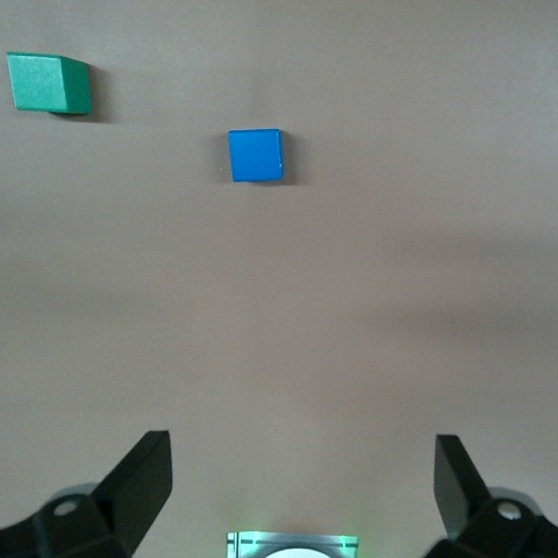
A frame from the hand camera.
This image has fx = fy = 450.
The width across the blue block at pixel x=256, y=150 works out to 50 millimeters.
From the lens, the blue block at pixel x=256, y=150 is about 443 millimeters away.
